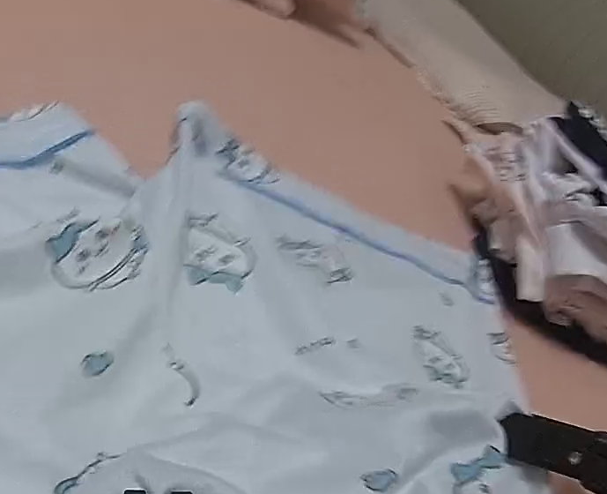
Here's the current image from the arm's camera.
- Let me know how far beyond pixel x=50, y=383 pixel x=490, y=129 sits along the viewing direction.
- With pixel x=50, y=383 set to zero depth, pixel x=490, y=129 sits at 598 millimetres.
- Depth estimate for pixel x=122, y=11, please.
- Seen from the camera, pixel x=122, y=11 lies at a depth of 461 millimetres.
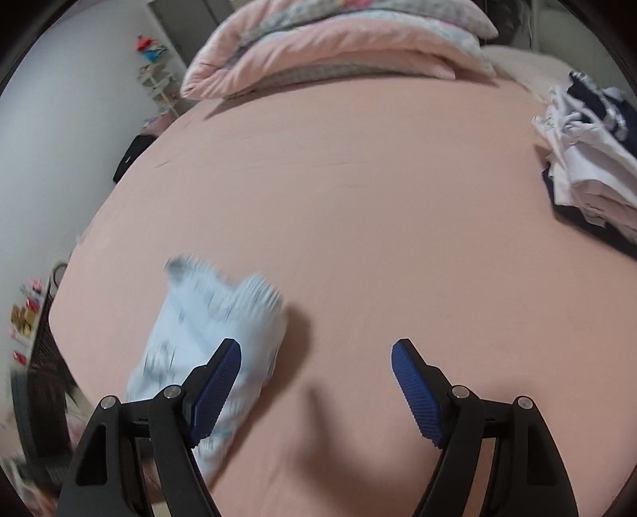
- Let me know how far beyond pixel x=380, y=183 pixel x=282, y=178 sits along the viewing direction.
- With pixel x=380, y=183 set to zero depth, pixel x=282, y=178 sits at 62 millimetres.
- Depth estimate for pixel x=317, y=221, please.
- Seen from the camera, pixel x=317, y=221 lies at a depth of 257 millimetres.
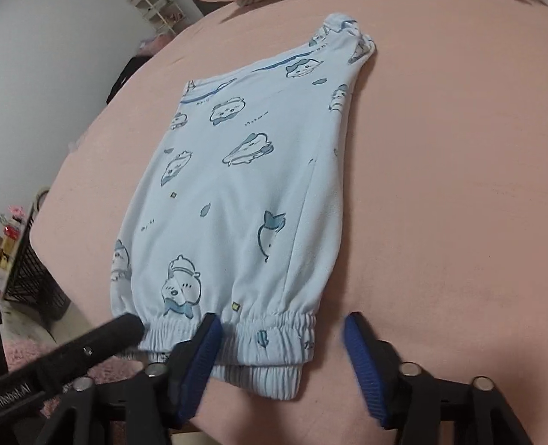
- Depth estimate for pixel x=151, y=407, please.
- Seen from the camera, pixel x=151, y=407 lies at a depth of 56 millimetres.
